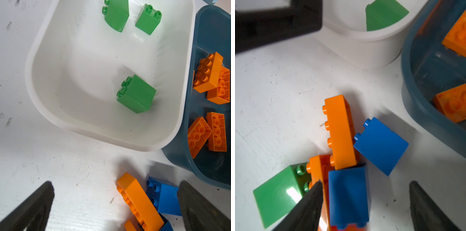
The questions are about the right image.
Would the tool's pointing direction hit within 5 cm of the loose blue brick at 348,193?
yes
